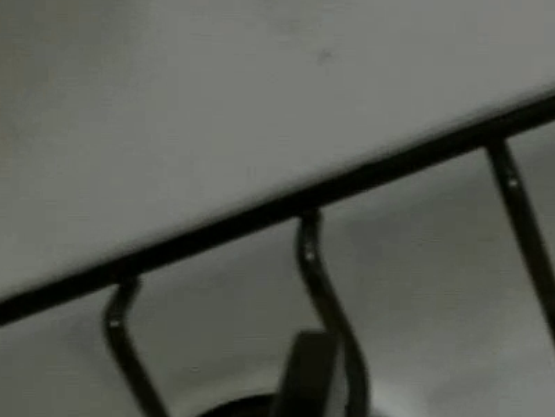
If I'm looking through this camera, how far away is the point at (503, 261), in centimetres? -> 32.1 cm
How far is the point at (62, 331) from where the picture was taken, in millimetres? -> 335 mm
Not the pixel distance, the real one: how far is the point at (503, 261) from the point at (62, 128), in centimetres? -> 13.9 cm
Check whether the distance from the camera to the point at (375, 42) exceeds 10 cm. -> yes
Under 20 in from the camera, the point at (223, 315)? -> yes
